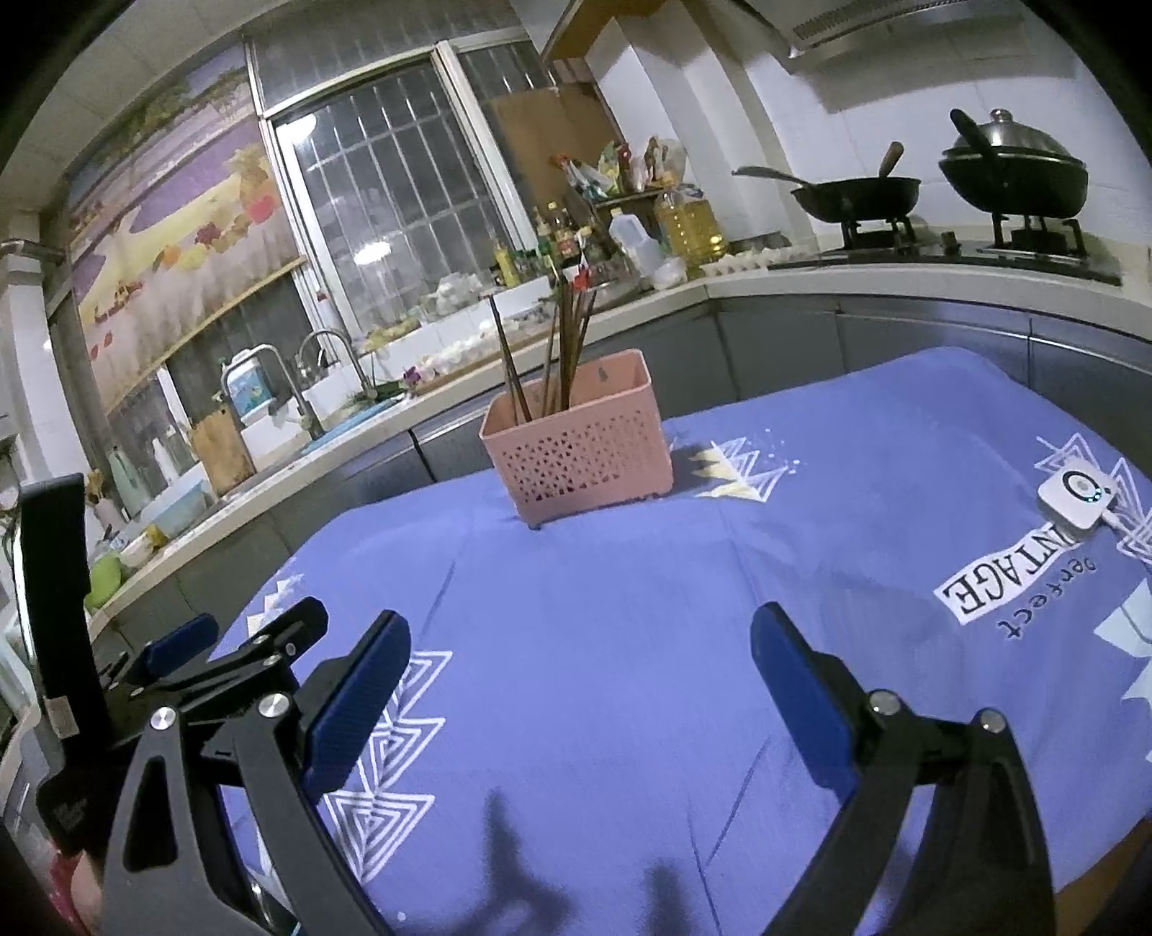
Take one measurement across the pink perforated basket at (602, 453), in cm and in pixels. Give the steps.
True span ≈ 15.7 cm
Edges: (492, 461), (660, 418)
Apparent span = sqrt((660 - 492)^2 + (461 - 418)^2) = 173 px
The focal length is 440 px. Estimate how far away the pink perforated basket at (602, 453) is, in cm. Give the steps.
Distance from the camera = focal length * true span / apparent span = 440 * 15.7 / 173 = 39.9 cm
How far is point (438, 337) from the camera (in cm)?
128.2
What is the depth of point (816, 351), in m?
0.74
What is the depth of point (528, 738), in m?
0.23
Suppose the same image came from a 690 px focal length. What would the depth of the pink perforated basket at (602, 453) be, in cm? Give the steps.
Distance from the camera = focal length * true span / apparent span = 690 * 15.7 / 173 = 62.6 cm
